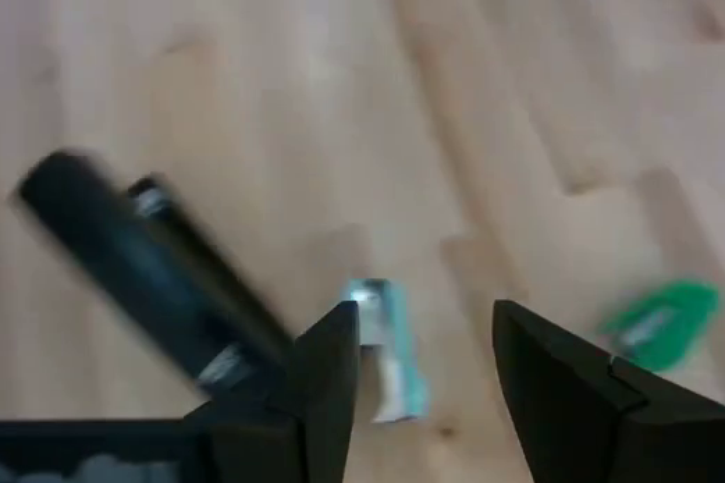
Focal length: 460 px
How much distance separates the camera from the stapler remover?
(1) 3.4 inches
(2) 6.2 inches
(2)

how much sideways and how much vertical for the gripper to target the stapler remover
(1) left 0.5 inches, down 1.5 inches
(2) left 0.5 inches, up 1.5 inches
(1)

